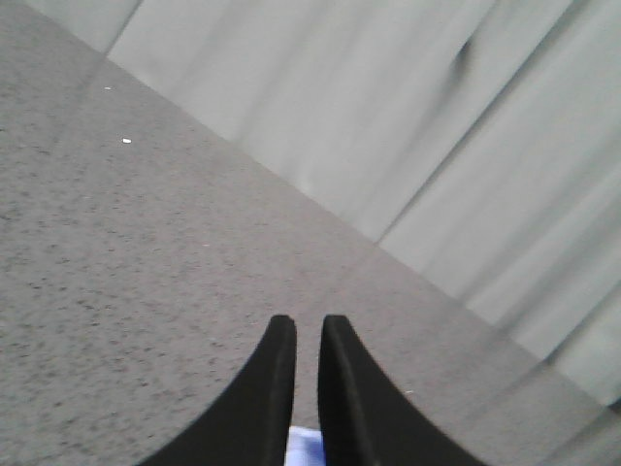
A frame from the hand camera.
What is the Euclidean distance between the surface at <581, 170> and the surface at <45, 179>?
0.682 metres

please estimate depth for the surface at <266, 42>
0.574 metres

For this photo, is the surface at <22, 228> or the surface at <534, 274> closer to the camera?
the surface at <22, 228>

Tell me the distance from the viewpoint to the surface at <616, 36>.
0.617 metres

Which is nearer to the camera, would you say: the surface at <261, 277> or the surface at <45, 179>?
the surface at <45, 179>

